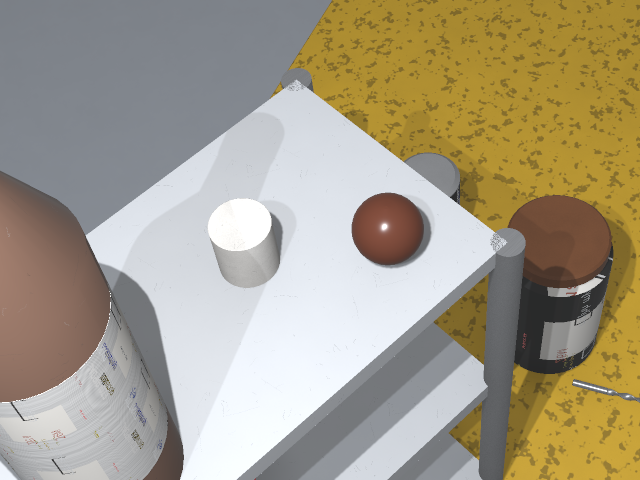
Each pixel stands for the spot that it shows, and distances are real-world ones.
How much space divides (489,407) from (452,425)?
40 mm

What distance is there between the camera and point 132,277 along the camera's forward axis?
639 mm

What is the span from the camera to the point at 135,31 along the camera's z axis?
2.44 meters

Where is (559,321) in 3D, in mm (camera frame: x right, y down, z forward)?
(187, 63, 877)

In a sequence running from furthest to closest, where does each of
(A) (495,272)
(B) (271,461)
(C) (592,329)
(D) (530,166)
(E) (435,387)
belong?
1. (D) (530,166)
2. (C) (592,329)
3. (E) (435,387)
4. (A) (495,272)
5. (B) (271,461)

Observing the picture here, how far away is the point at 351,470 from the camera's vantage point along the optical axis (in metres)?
0.73

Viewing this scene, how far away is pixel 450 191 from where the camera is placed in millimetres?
911

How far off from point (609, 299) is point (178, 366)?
510 mm

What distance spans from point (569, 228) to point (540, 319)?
0.08 meters

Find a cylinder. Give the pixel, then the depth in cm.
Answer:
(244,242), 59.9 cm

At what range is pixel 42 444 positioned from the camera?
46.3 cm

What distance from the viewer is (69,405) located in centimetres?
44.6

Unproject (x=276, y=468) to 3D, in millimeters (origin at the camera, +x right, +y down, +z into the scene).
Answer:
(-29, 150, 741)

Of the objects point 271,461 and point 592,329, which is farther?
point 592,329

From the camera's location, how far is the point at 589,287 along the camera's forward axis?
0.85 meters

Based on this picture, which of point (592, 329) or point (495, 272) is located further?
point (592, 329)

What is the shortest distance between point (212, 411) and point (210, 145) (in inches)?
7.05

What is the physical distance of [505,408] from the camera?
78.4 cm
